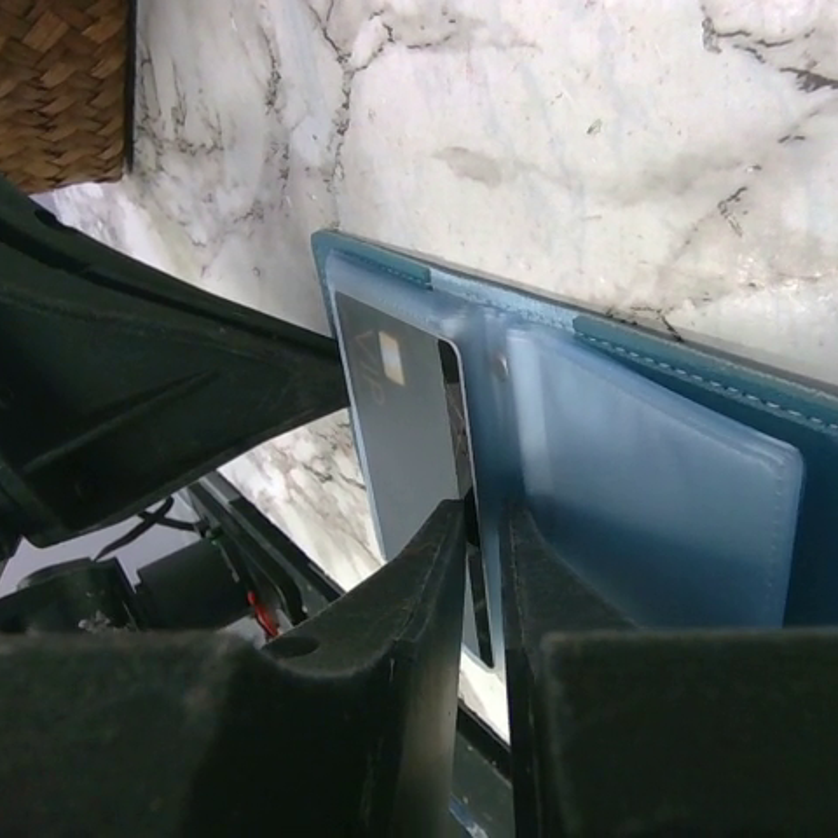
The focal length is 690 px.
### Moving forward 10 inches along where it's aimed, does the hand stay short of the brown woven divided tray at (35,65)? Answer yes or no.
no

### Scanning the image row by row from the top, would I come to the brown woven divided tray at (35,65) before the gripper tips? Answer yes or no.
yes

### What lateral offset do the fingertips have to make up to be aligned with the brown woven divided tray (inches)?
left 6.0 inches

